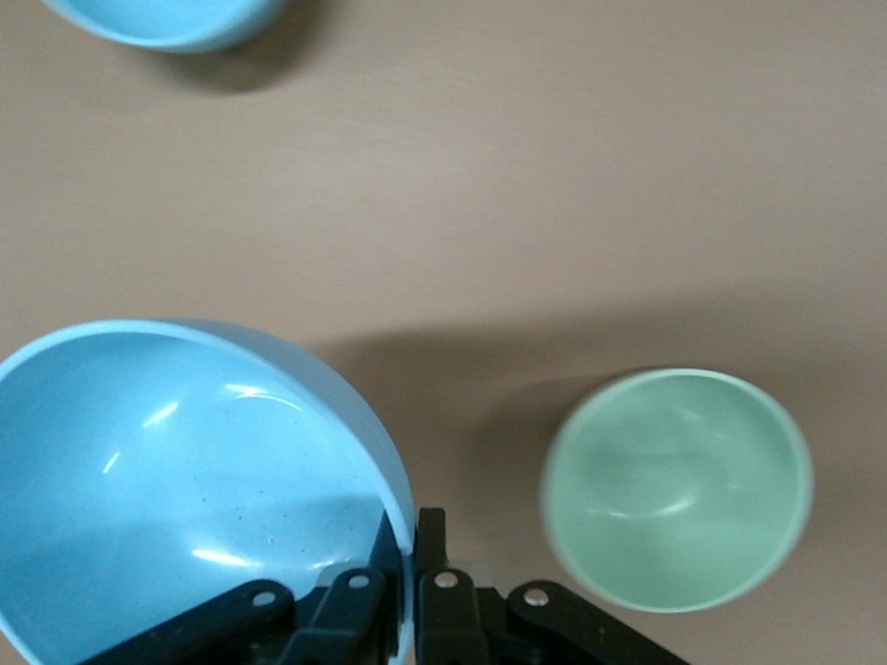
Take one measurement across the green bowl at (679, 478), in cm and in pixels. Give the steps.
Physical size ~ 13.3 cm
Opposite edges: (542, 490), (811, 490)
Size in the image = 811 - 542 = 269 px
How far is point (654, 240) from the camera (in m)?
0.305
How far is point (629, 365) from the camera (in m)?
0.319
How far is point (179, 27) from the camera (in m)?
0.277
